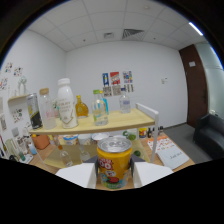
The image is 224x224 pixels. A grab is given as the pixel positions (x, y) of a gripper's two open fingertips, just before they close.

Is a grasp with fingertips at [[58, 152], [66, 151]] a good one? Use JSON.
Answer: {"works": true}

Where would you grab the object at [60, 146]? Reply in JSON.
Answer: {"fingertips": [[58, 153], [66, 150]]}

